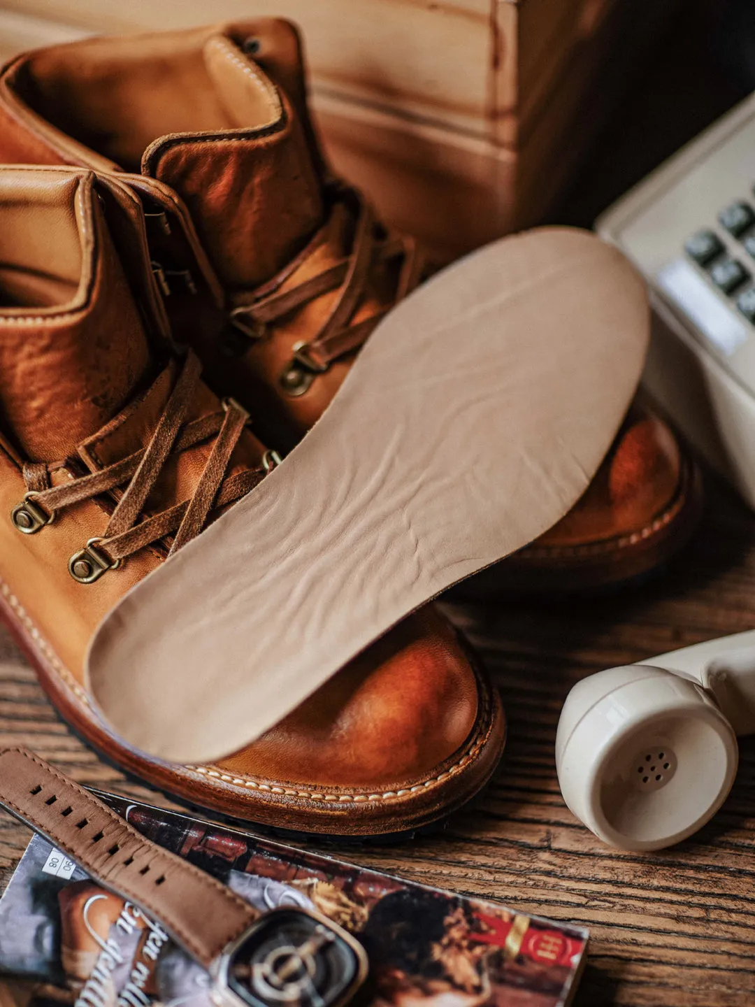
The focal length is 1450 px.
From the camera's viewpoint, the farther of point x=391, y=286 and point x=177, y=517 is point x=391, y=286.
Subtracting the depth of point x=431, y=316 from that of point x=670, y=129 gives 162 millimeters.
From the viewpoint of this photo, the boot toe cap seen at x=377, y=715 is 519 millimeters away.
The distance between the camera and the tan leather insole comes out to 546 millimeters.
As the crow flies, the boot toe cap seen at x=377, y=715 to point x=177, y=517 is 104 millimeters.
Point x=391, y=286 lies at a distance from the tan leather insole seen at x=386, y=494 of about 122 millimeters.
